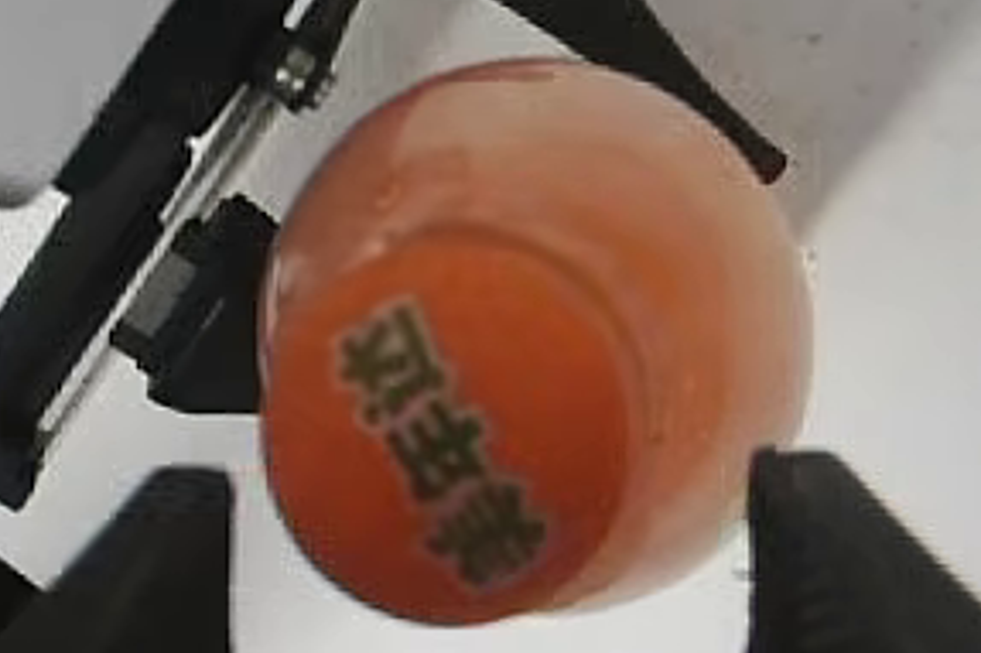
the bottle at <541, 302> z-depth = 12.4 centimetres
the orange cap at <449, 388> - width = 2.8 centimetres
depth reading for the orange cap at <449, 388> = 12.4 centimetres
